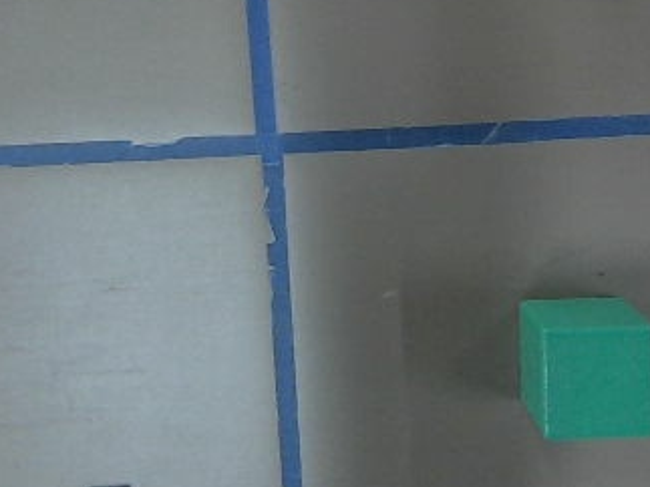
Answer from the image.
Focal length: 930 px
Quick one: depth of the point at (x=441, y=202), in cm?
43.6
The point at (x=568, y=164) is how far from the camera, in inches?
17.0
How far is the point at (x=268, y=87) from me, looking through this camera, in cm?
42.6
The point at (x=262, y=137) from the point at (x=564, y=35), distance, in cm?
14.7
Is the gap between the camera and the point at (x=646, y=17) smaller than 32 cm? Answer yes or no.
no
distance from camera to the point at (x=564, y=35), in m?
0.420
